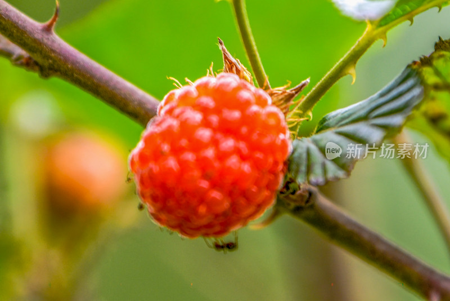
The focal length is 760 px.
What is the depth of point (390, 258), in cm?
7.8
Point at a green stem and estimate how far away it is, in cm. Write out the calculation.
Pixel: (336, 72)
Opposite edges: (293, 116), (372, 30)
Span in the image = √((372 - 293)² + (116 - 30)²) = 117 px
Real span ≈ 1.1 cm
Distance from the camera = focal length × real span / span in the image = 760 × 1.1 / 117 = 7.1 cm
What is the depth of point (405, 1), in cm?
7.9
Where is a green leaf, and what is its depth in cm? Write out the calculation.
Pixel: (354, 131)
Opposite edges: (293, 177), (419, 83)
Span in the image = √((419 - 293)² + (177 - 83)²) = 157 px
Real span ≈ 1.5 cm
Distance from the camera = focal length × real span / span in the image = 760 × 1.5 / 157 = 7.3 cm
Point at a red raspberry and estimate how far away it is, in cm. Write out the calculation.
Pixel: (211, 156)
Opposite edges: (162, 225), (261, 89)
Span in the image = √((261 - 162)² + (225 - 89)²) = 168 px
Real span ≈ 1.5 cm
Distance from the camera = focal length × real span / span in the image = 760 × 1.5 / 168 = 6.8 cm
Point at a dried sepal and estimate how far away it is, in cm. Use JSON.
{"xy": [234, 64], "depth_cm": 7.5}
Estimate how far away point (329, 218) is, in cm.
7.7
